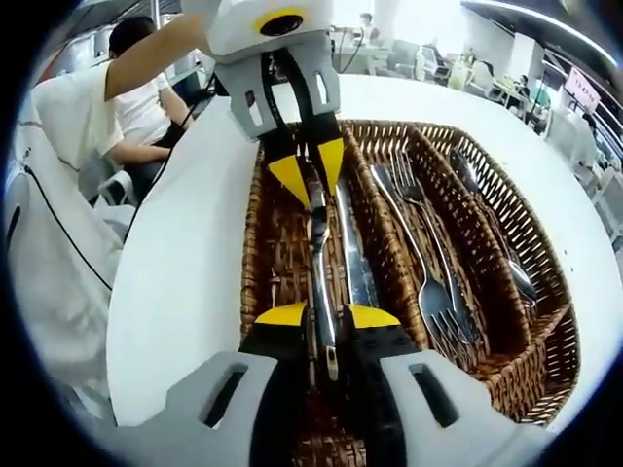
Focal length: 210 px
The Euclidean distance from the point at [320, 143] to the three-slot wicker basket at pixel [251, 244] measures 88 millimetres.
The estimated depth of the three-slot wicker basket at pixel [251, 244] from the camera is 111 millimetres.
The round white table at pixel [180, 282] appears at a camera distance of 145 millimetres.
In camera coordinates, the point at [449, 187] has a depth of 165 millimetres.
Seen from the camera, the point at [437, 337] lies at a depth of 109 millimetres.
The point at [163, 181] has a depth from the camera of 233 millimetres.
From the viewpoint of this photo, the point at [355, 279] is 142 millimetres away.
